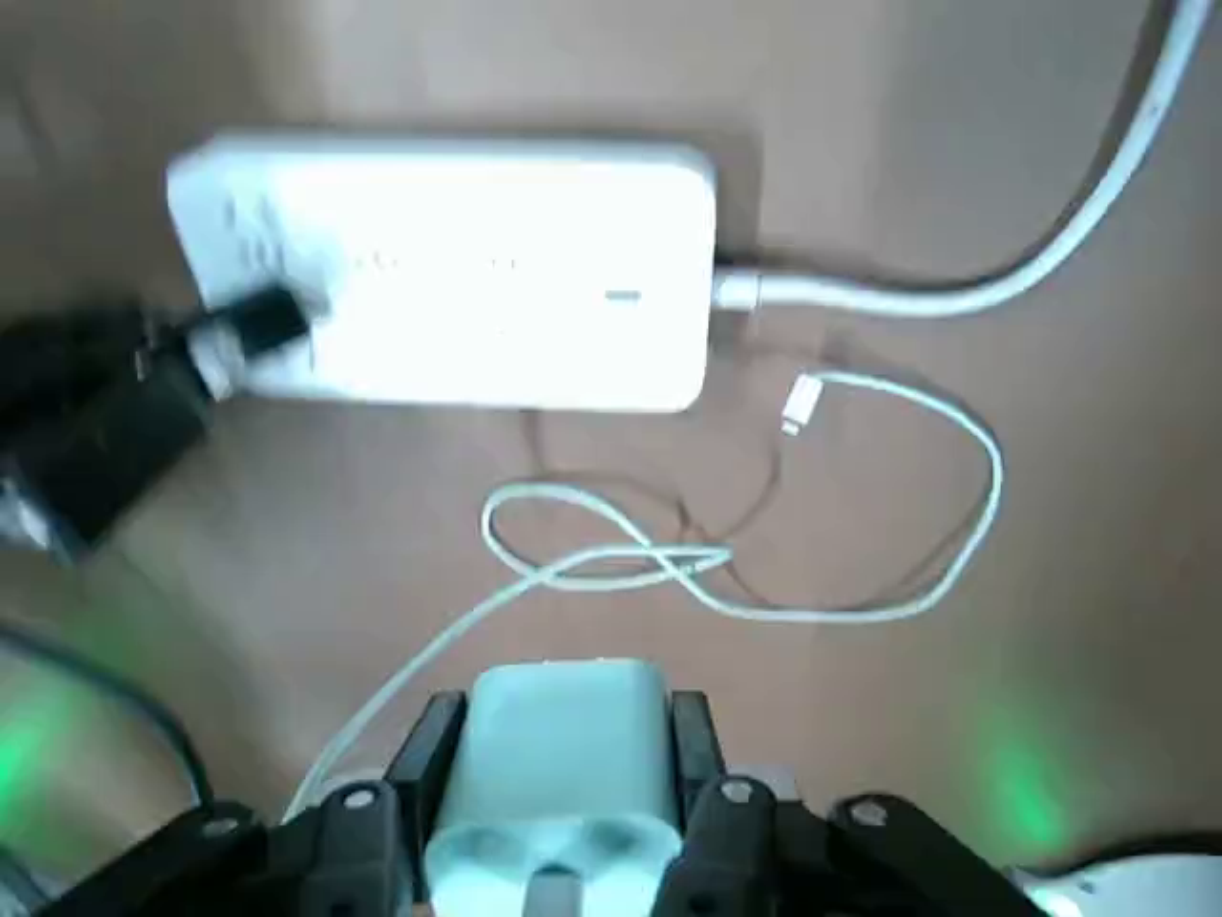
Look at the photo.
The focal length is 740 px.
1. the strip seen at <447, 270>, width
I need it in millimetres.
94 mm
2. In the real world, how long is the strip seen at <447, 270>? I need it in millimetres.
183 mm
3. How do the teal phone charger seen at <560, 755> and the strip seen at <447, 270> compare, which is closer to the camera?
the teal phone charger
